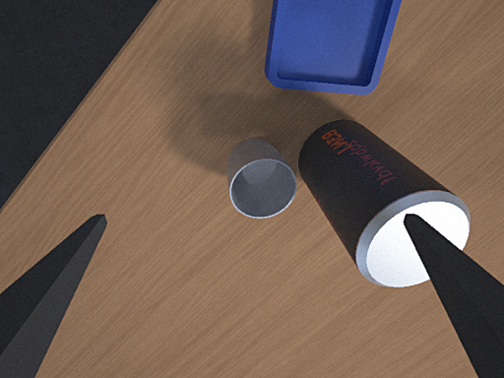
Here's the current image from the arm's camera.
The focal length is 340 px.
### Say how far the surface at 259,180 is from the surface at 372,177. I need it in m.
0.111

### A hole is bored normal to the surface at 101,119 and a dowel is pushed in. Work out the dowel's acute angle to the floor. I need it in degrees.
90

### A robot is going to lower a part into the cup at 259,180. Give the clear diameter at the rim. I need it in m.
0.045

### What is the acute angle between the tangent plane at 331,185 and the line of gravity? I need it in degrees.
0

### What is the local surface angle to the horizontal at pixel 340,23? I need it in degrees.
0

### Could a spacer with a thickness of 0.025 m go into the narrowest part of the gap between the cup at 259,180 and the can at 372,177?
no

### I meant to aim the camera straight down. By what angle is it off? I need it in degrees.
31

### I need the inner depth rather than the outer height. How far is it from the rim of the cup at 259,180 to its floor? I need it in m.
0.045

